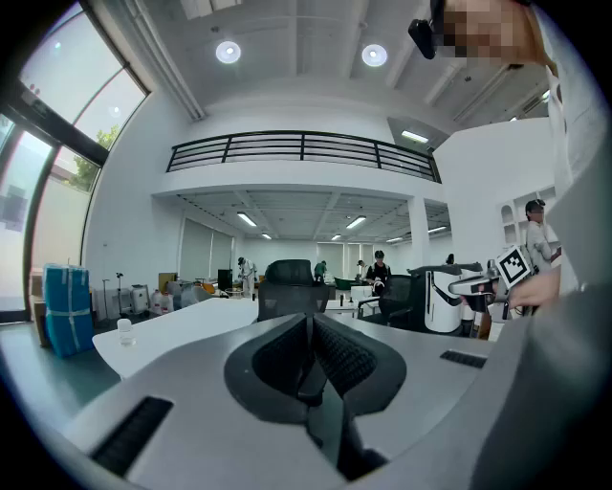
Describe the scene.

This is a wide fisheye view of a bright, high-ceilinged white room with desks, office chairs and an upper balcony. Several people are in the background, and someone stands close to the camera on the right. Tall windows line the left side.

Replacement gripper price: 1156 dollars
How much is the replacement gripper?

The replacement gripper costs 1156 dollars.

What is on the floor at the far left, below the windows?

It is a tall blue package, with a brown box behind it.

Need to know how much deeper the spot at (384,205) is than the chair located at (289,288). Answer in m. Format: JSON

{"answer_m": 2.37}

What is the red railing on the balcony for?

The balcony railing is actually black, not red, and it guards the edge of the upper level.

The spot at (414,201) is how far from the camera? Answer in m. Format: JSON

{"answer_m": 2.26}

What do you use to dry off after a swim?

A towel.

